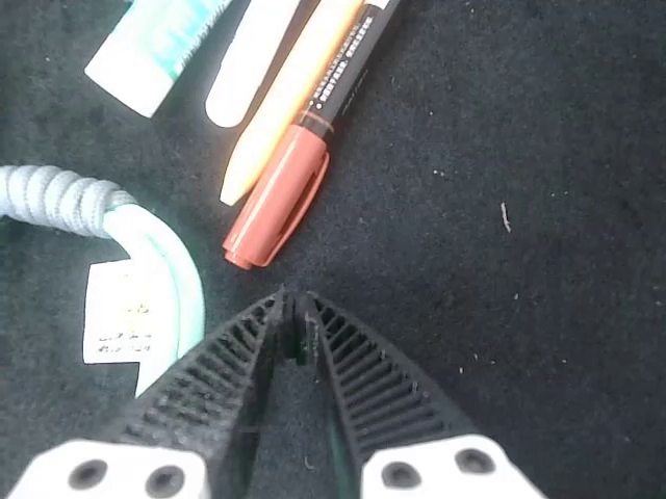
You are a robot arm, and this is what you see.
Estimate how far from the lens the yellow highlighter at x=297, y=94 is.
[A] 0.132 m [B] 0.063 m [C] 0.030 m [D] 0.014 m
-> A
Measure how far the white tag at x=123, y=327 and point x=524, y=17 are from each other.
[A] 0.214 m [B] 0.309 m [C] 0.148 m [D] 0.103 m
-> C
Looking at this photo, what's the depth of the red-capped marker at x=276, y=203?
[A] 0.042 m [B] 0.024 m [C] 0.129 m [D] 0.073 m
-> C
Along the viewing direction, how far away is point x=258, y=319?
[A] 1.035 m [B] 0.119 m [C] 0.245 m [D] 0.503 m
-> B
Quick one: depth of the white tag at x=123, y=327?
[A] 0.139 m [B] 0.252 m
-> A
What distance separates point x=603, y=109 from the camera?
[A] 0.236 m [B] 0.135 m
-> B
